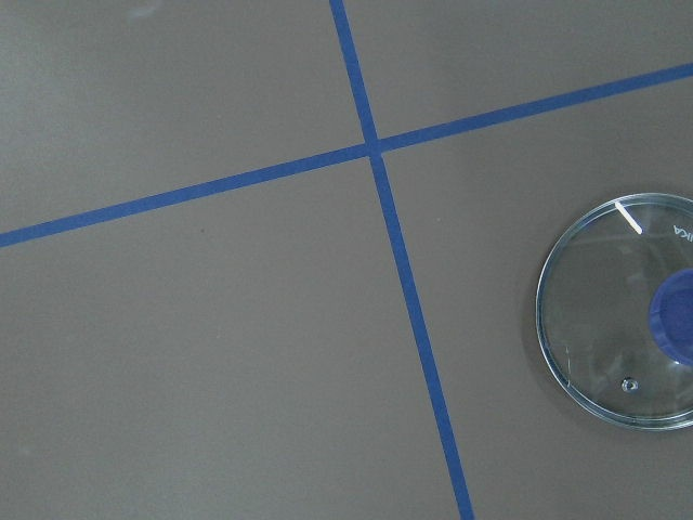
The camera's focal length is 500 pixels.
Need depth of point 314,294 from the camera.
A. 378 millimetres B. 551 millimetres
A.
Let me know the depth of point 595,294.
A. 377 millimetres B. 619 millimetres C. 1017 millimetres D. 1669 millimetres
A.
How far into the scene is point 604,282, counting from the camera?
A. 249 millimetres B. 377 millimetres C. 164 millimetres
B.
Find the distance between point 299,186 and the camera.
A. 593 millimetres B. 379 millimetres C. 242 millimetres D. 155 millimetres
B.
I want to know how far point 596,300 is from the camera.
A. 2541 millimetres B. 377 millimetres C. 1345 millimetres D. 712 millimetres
B.
